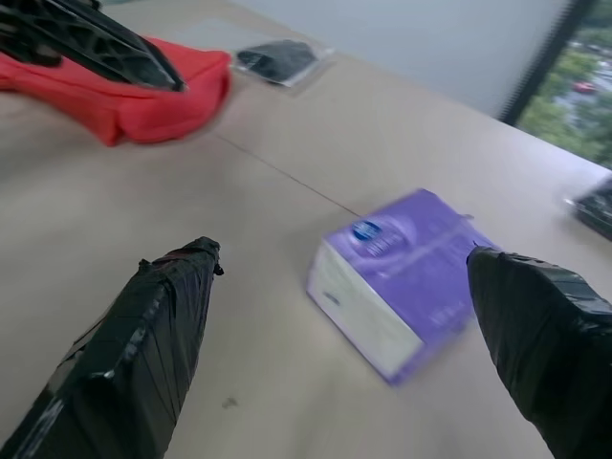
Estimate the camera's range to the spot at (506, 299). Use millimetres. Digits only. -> 82
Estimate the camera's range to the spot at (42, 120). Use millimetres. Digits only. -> 340
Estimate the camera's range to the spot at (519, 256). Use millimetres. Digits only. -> 82
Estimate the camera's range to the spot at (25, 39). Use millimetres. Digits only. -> 171
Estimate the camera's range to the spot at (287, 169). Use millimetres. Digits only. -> 354
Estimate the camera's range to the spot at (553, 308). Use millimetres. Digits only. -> 66
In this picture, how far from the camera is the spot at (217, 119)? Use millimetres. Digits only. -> 398
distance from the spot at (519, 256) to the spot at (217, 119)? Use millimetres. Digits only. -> 366
